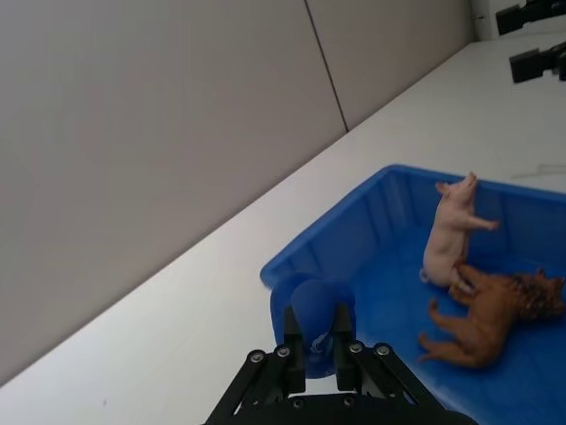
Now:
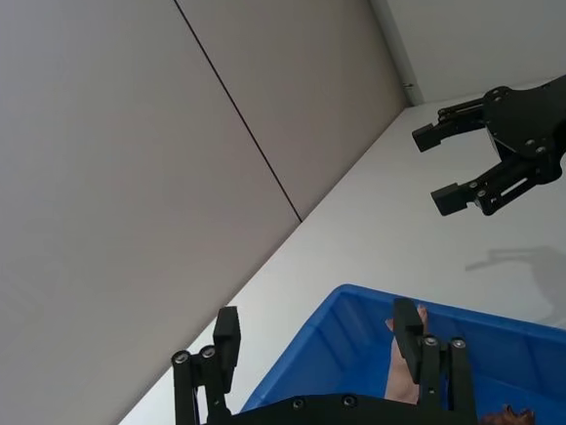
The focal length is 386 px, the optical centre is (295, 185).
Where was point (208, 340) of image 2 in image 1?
[248, 216]
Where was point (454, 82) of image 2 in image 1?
hidden
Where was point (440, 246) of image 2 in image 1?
[488, 159]
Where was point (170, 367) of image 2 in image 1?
[211, 234]
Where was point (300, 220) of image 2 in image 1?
[346, 130]
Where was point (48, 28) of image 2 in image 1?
out of view
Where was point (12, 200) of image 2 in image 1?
[95, 43]
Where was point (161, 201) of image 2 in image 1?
[224, 78]
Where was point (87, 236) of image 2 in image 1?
[155, 94]
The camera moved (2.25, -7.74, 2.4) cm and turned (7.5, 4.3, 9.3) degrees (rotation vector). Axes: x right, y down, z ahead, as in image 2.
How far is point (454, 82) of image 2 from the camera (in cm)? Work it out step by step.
Same point in image 1: hidden, so can't triangulate
Estimated depth ≈ 77.6 cm
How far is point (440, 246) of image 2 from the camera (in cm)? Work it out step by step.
Same point in image 1: (488, 159)
Lens distortion: small
Corrected for the turn = (488, 159) rotated by (-7.5, -4.3, -9.3) degrees = (450, 182)
Disparity in y = 182 - 246 = -64 px
Pixels from centre = 182 - 185 = -3 px
Depth = (focal length * move down - pixels from centre * move ahead) / disparity = (386 * (-7.74) - (-3) * 2.4) / (-64) = (-2987.64 - (-7.2)) / (-64) = -2980.44 / (-64) = 46.6 cm
